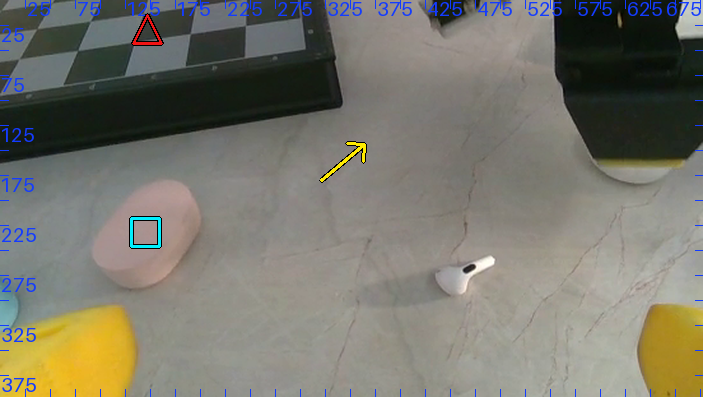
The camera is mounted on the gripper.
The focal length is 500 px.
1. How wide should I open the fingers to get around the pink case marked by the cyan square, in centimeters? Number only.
5.6
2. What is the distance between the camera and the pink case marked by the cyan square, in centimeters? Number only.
25.9
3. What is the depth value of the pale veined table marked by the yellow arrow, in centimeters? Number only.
32.7
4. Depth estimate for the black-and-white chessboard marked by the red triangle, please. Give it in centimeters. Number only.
36.5
